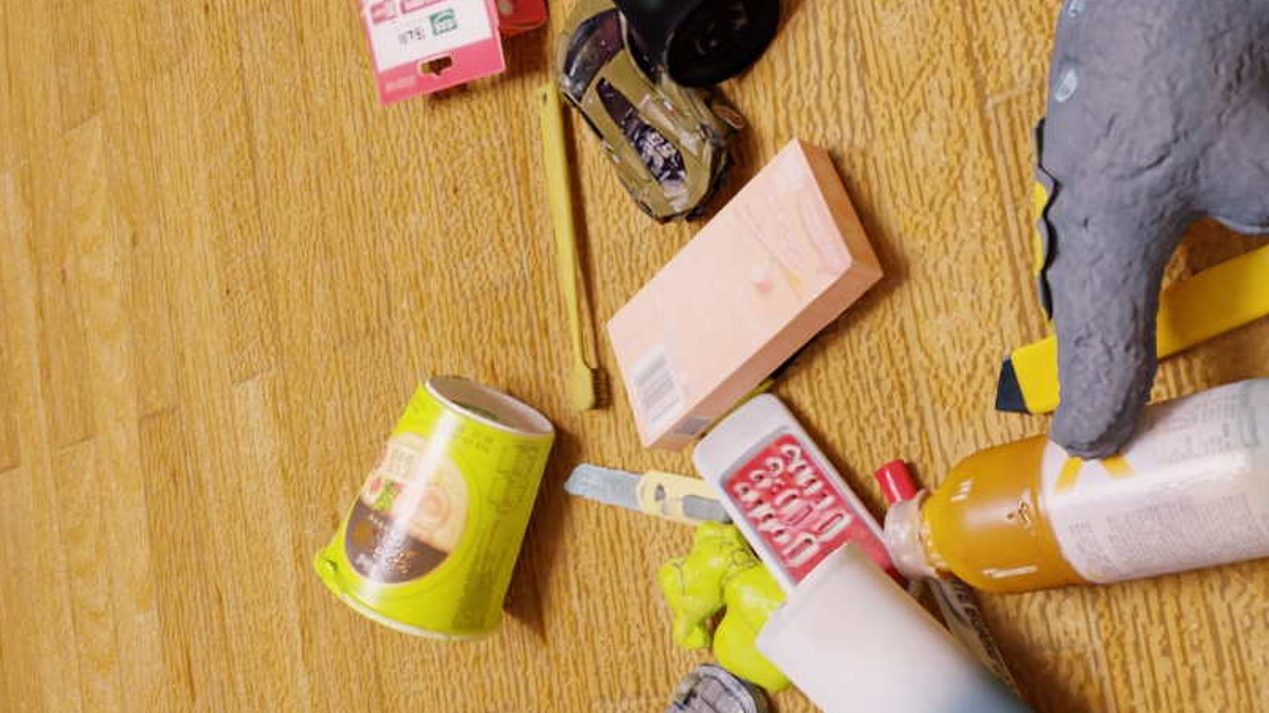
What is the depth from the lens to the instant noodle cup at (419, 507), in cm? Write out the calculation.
Edge pixels: (501, 391), (384, 626)
Real size parallel to the image plane ≈ 14.8 cm
Apparent size = √((501 − 384)² + (626 − 391)²) = 263 px
Focal length ≈ 1450 px
Distance from the camera = focal length × real size ÷ apparent size = 1450 × 14.8 ÷ 263 = 81.6 cm
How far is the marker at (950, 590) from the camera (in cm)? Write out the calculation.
Edge pixels: (896, 458), (1014, 692)
Real size parallel to the image plane ≈ 12.0 cm
Apparent size = √((1014 − 896)² + (692 − 458)²) = 262 px
Distance from the camera = focal length × real size ÷ apparent size = 1450 × 12.0 ÷ 262 = 66.4 cm
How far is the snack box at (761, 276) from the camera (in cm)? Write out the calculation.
Edge pixels: (628, 399), (849, 197)
Real size parallel to the image plane ≈ 15.1 cm
Apparent size = √((849 − 628)² + (399 − 197)²) = 299 px
Distance from the camera = focal length × real size ÷ apparent size = 1450 × 15.1 ÷ 299 = 73.2 cm
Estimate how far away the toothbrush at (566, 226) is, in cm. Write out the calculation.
Edge pixels: (550, 81), (589, 410)
Real size parallel to the image plane ≈ 18.7 cm
Apparent size = √((589 − 550)² + (410 − 81)²) = 331 px
Distance from the camera = focal length × real size ÷ apparent size = 1450 × 18.7 ÷ 331 = 81.9 cm
